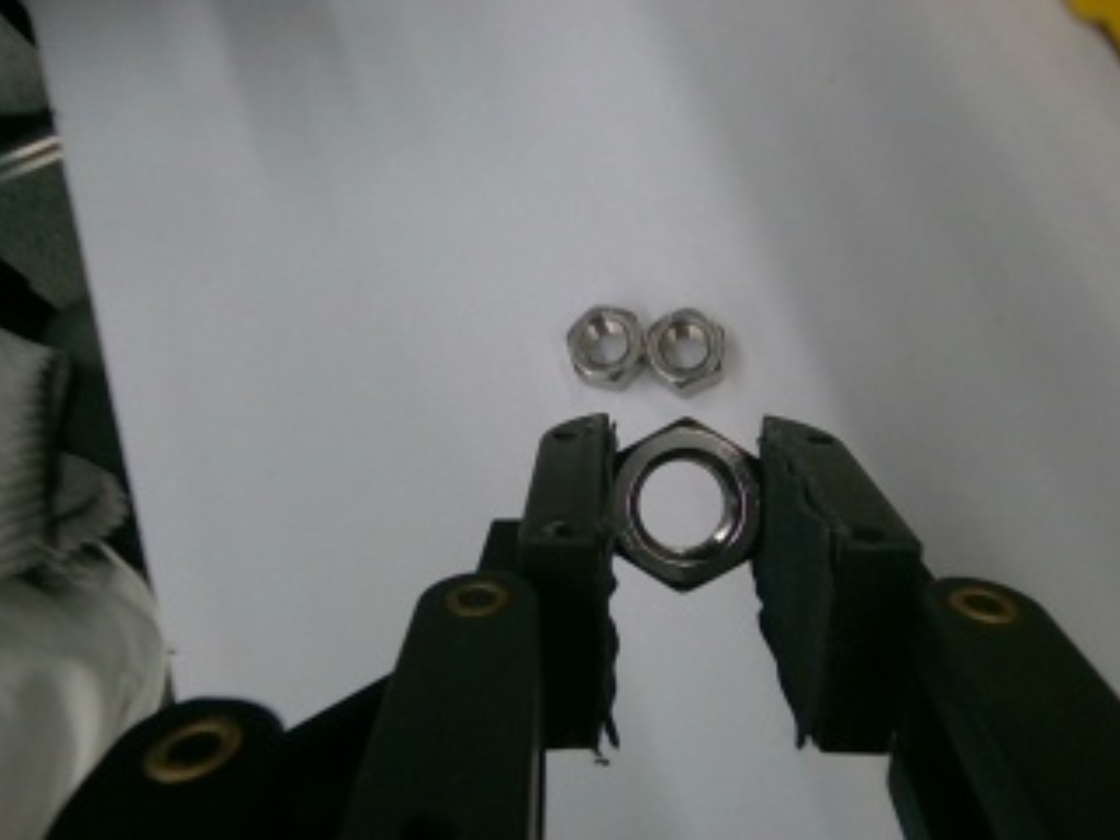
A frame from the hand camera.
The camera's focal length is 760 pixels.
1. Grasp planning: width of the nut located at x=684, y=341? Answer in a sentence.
The estimated width of the nut located at x=684, y=341 is 0.8in.
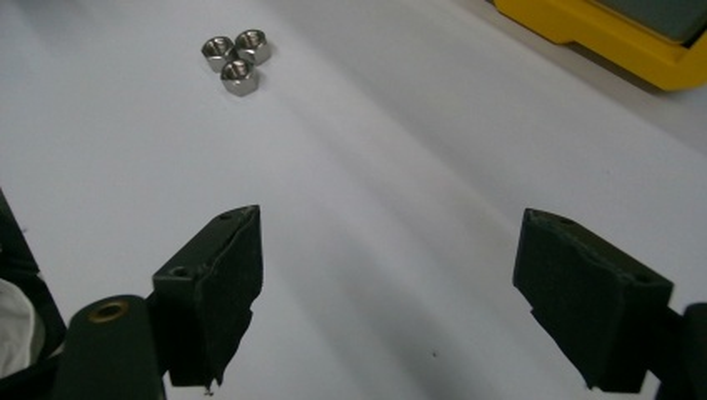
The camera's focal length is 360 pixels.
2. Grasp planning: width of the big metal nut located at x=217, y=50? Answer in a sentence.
The estimated width of the big metal nut located at x=217, y=50 is 0.7in.
